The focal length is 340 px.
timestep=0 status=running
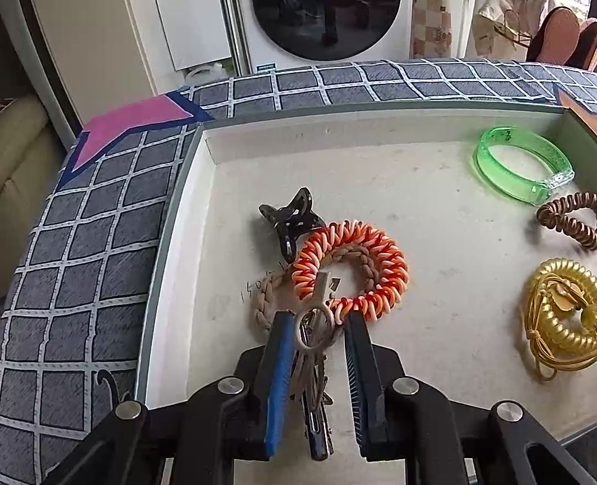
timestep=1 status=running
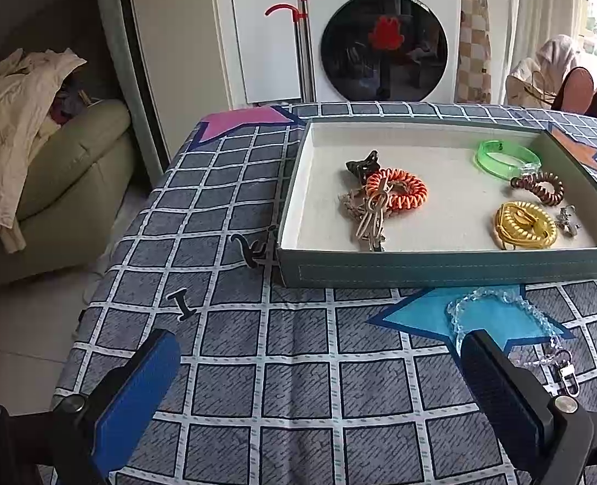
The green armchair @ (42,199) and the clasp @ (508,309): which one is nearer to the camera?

Closer: the clasp

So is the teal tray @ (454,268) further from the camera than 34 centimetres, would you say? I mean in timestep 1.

no

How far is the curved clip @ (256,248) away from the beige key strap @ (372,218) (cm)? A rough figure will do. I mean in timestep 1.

Roughly 9 centimetres in a straight line.

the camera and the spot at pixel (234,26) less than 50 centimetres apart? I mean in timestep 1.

no

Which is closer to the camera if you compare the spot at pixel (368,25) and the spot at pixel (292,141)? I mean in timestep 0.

It looks like the spot at pixel (292,141) is nearer.

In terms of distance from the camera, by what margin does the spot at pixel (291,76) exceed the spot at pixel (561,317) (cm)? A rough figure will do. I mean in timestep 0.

Around 18 centimetres, I think.

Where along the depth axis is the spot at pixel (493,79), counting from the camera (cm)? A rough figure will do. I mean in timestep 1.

Depth: 120 centimetres.

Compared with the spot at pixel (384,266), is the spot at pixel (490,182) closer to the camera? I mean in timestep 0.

no

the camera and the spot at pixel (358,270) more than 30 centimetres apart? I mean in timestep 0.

no

